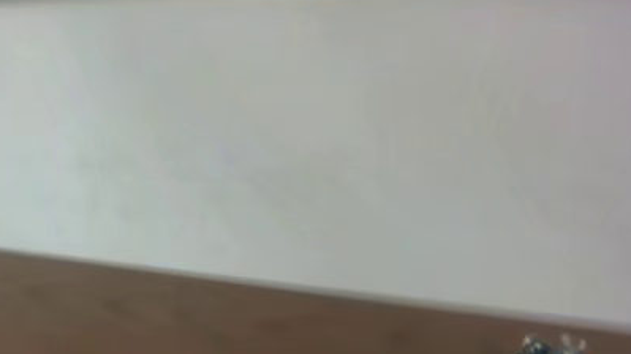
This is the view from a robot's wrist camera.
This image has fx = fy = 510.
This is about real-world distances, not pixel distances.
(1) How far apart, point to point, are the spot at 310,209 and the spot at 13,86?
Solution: Approx. 42.9 centimetres.
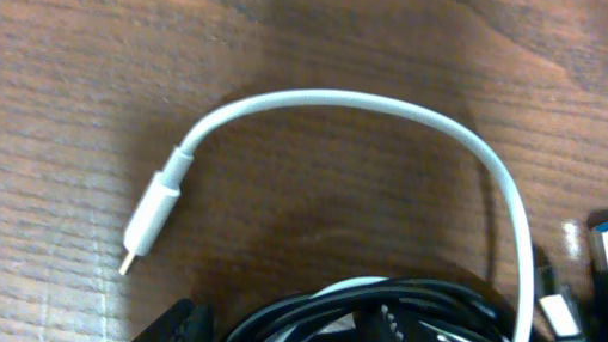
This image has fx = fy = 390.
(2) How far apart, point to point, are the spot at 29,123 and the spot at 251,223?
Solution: Approx. 5.6 centimetres.
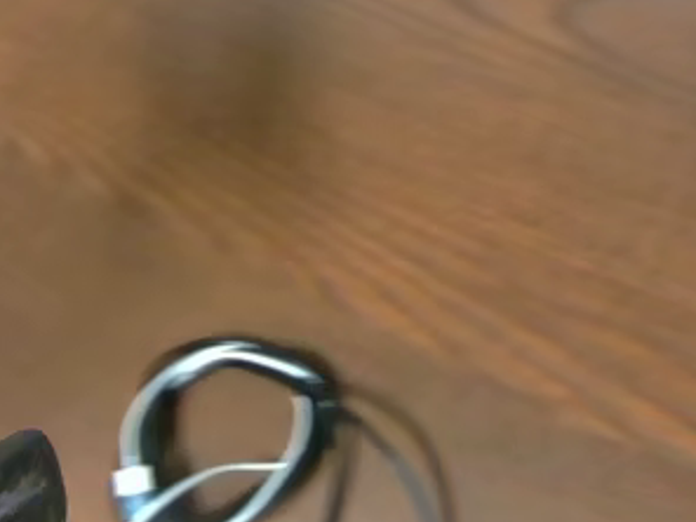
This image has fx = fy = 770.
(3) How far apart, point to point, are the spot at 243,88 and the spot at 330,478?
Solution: Approx. 28.4 centimetres.
